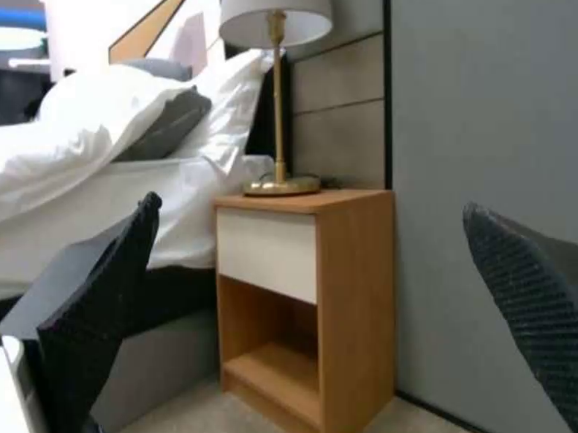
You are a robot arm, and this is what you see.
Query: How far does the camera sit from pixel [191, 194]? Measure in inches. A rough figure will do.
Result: 39 inches.
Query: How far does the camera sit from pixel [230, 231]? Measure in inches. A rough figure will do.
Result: 38 inches.
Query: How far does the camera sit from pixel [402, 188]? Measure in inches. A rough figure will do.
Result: 36 inches.
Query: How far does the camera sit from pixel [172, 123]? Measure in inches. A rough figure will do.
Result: 41 inches.
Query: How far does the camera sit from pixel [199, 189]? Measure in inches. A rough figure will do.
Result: 39 inches.
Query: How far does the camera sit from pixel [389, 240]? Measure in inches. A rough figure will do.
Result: 37 inches.
